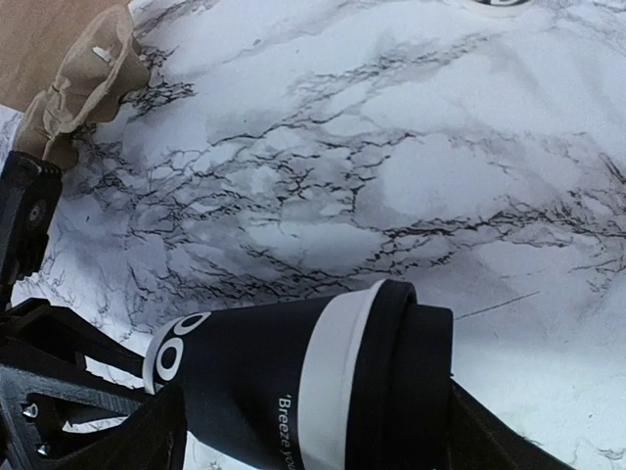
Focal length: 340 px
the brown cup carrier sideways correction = 7.4 inches to the left
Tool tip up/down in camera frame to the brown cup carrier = up
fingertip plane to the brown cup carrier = 9.0 inches
